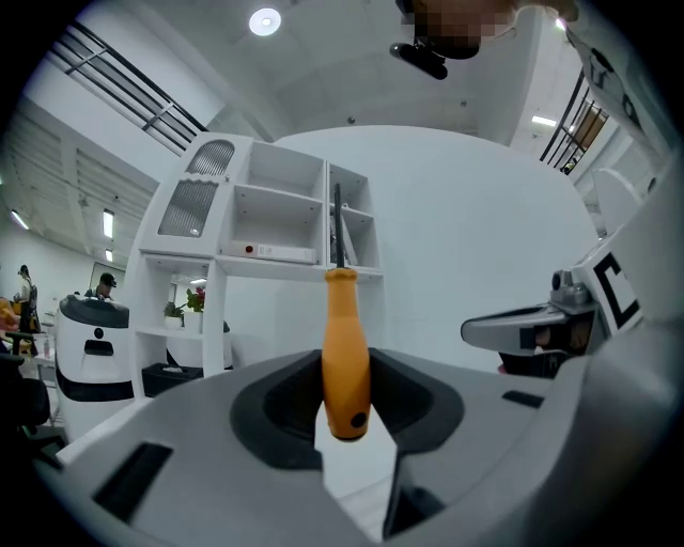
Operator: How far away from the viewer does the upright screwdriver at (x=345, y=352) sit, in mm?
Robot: 90 mm
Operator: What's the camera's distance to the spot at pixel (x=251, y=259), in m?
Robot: 0.492 m
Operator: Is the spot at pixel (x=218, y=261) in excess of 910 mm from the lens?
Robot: no
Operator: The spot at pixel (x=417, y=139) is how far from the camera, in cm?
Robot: 116.9 cm
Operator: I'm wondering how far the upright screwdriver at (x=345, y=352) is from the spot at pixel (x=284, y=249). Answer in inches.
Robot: 20.3 in
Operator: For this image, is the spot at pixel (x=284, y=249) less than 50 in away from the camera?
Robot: yes
